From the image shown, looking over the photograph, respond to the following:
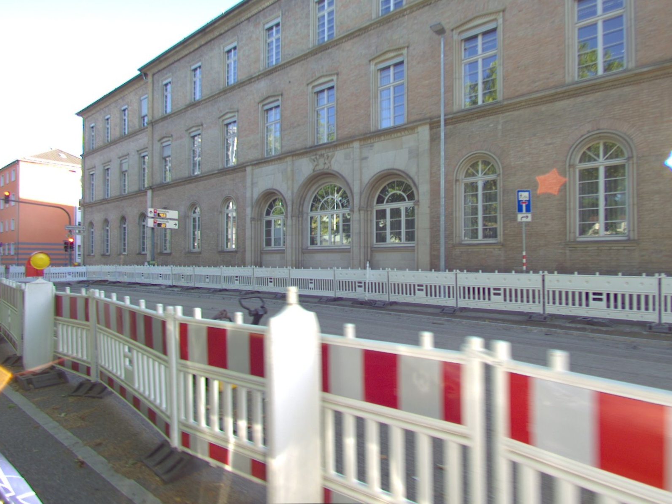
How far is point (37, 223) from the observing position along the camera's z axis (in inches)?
1827

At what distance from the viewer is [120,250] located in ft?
99.9

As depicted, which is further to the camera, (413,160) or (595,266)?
(413,160)

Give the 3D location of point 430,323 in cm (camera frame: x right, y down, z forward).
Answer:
(237, 175, 1068)

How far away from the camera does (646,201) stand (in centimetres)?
1058

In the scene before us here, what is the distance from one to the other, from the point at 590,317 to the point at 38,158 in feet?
187

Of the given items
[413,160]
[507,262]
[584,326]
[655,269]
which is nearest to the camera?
[584,326]

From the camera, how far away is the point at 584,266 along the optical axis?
1140 cm

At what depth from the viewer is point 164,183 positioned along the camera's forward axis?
26.3 meters

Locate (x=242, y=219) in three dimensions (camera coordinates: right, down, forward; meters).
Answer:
(-4.62, -1.55, 20.67)

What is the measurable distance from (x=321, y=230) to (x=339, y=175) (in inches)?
104

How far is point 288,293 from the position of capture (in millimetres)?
15612

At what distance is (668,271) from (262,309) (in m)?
10.7

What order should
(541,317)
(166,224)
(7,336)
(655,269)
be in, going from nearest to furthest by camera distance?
(7,336), (541,317), (655,269), (166,224)

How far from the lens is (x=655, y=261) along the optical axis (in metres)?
10.5

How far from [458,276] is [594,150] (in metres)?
5.15

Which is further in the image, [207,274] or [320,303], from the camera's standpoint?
[207,274]

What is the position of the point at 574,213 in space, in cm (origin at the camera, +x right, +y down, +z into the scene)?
(646, -101, 1155)

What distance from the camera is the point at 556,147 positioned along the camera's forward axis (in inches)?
466

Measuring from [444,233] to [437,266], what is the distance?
1.13 m

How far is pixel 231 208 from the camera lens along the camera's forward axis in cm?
2164

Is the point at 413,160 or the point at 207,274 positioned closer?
the point at 413,160

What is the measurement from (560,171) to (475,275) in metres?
3.80
